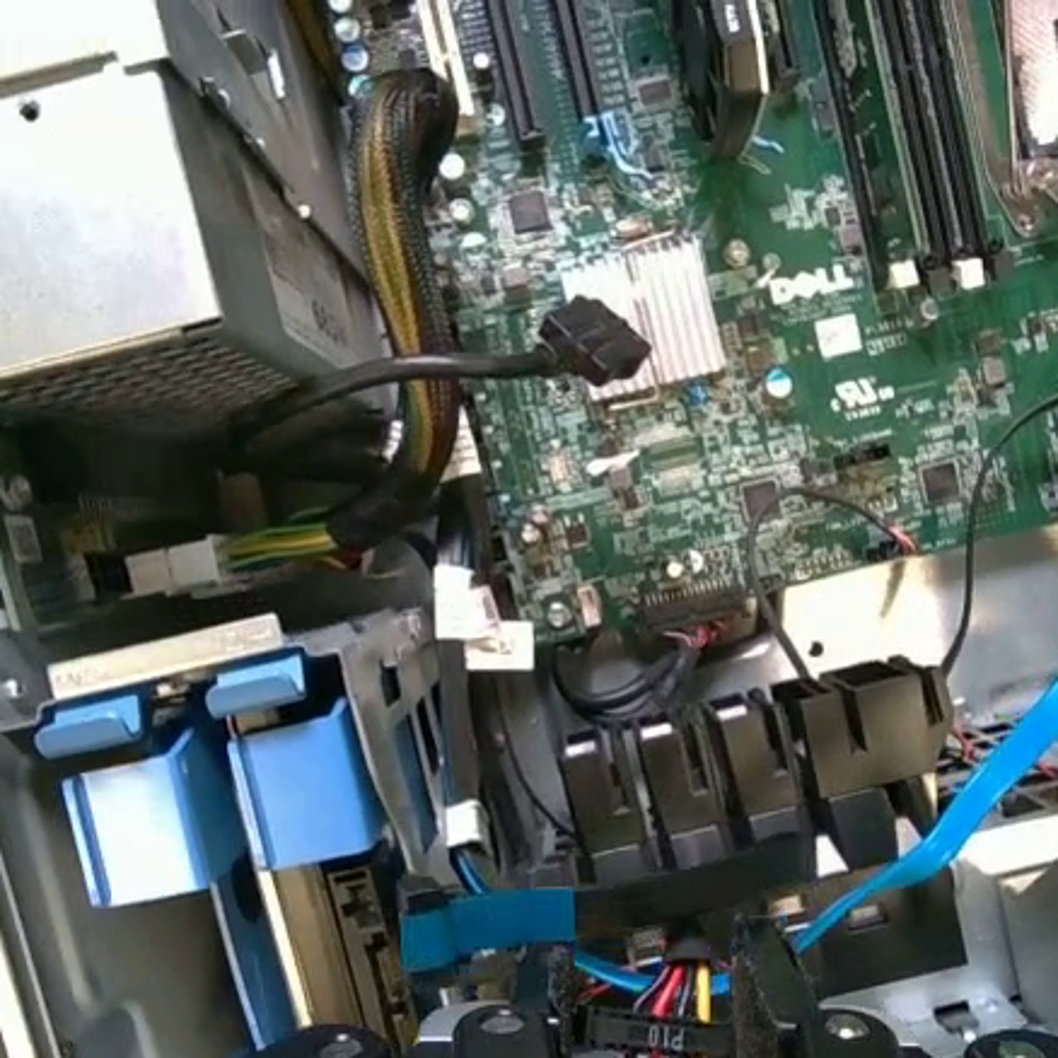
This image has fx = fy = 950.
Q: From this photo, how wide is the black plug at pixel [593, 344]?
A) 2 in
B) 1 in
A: B) 1 in
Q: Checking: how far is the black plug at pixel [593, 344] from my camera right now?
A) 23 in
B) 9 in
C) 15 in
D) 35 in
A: B) 9 in
